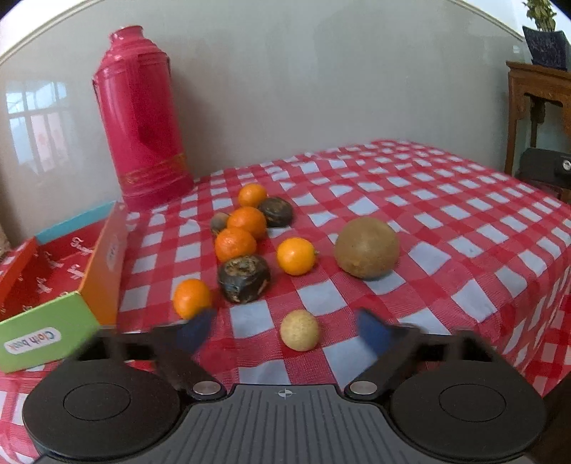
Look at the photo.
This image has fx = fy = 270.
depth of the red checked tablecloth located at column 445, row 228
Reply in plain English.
Relative to the camera, the red checked tablecloth located at column 445, row 228 sits at a depth of 25.9 cm.
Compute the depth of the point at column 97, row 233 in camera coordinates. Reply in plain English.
The point at column 97, row 233 has a depth from the camera of 32.6 cm.
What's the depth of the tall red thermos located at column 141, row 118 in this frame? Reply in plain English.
The tall red thermos located at column 141, row 118 appears at a camera distance of 35.0 cm.
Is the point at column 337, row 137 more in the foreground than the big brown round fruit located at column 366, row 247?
No.
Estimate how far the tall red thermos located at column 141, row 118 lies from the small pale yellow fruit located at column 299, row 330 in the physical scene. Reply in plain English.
The 3D distance between the small pale yellow fruit located at column 299, row 330 and the tall red thermos located at column 141, row 118 comes to 40.6 cm.
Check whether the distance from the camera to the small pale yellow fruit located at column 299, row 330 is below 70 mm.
No.
